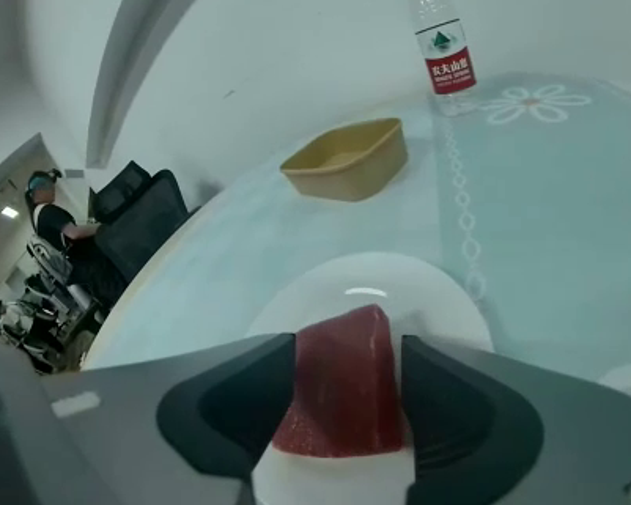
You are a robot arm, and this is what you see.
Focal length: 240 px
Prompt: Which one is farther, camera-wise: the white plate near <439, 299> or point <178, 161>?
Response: Point <178, 161>.

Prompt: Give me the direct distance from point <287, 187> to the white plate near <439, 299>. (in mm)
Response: Approx. 314 mm.

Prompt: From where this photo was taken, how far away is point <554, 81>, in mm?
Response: Approx. 193 mm.

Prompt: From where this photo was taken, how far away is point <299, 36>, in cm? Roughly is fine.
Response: Approx. 49 cm.

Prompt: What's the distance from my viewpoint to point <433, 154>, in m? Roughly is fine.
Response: Approx. 0.23 m.

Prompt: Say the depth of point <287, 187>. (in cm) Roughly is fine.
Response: Approx. 38 cm.

